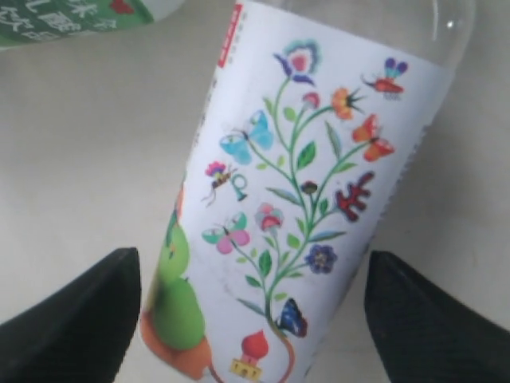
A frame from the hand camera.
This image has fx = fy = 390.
Scrolling through this picture from its lower end, which of the bottle at pixel column 330, row 88 or the red label at pixel column 234, row 20 do you come across first?
the bottle
Seen from the camera, which direction should I sweep my arm to get from the red label at pixel column 234, row 20 over to the bottle at pixel column 330, row 88: right or left?
right
If the robot collected items in top-down order as shown in the photo, which of the bottle at pixel column 330, row 88 or the red label at pixel column 234, row 20 would be collected later?
the bottle
With x increasing rightward in the image, would sorting the list [the bottle at pixel column 330, row 88, the red label at pixel column 234, row 20] by descending x leave it unchanged?
yes
